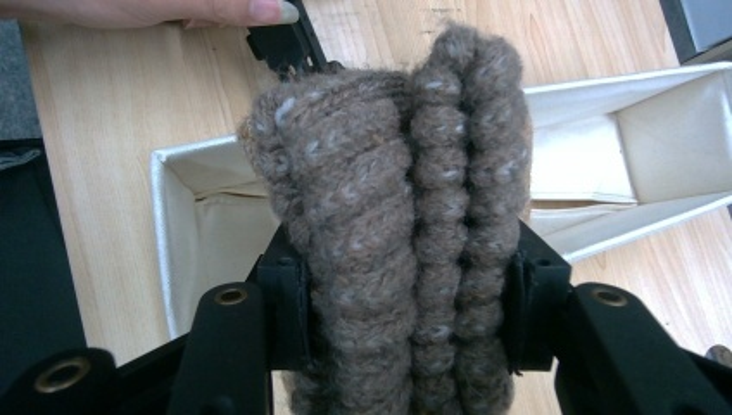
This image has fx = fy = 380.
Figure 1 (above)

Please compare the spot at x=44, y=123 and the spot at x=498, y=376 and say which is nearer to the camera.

the spot at x=498, y=376

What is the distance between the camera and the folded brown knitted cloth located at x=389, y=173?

about 2.8 inches

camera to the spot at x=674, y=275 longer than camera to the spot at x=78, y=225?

yes

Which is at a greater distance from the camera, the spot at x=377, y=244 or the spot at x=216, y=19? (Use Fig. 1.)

the spot at x=216, y=19

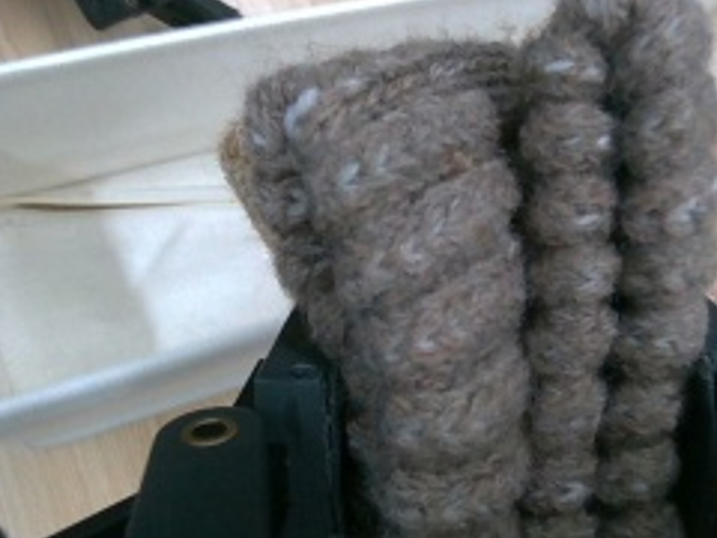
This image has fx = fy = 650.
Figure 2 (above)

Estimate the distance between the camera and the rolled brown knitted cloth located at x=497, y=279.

about 2.8 inches

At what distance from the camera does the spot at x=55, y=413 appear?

about 8.1 inches

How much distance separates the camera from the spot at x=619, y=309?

about 2.9 inches

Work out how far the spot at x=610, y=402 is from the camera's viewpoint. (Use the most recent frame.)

about 2.9 inches

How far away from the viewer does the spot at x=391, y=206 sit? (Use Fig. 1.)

about 2.8 inches

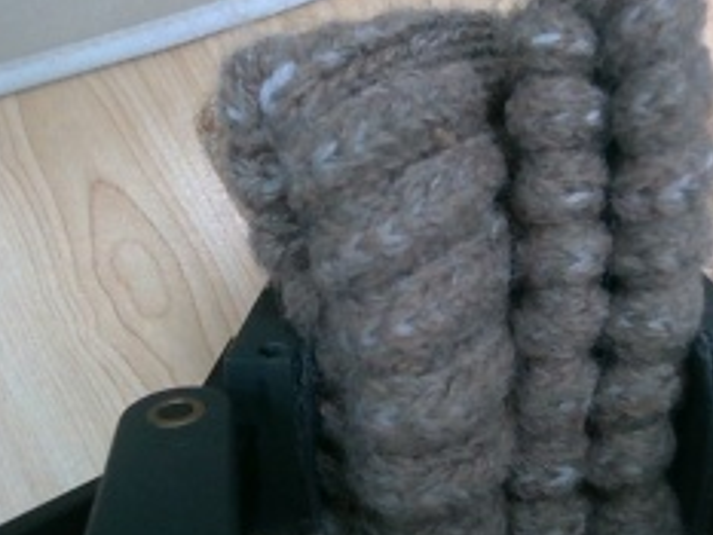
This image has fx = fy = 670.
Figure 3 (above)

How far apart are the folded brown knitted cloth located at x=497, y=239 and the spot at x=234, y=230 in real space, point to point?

about 5.8 inches

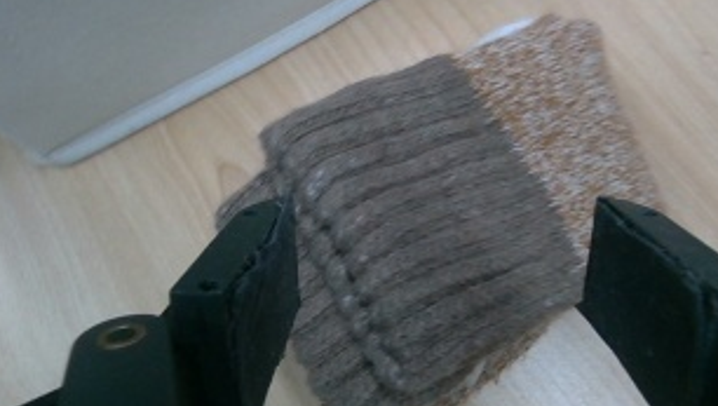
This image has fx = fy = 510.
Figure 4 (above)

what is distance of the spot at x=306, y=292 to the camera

about 5.6 inches

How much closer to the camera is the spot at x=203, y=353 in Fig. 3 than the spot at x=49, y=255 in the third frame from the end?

3.3 inches

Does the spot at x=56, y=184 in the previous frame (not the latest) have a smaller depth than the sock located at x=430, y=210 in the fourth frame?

no

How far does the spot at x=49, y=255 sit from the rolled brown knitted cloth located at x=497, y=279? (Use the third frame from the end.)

about 10.1 inches

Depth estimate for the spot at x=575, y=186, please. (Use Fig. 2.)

about 2.7 inches

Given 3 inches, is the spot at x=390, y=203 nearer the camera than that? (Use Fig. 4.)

no

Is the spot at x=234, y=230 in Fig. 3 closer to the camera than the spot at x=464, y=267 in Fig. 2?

no

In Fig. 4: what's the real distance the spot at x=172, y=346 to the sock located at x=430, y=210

about 3.3 inches

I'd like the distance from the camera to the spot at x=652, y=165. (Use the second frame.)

about 2.7 inches

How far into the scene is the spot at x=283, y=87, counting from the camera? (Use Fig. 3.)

about 2.8 inches

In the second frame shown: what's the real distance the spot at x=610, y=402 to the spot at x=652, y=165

about 1.1 inches

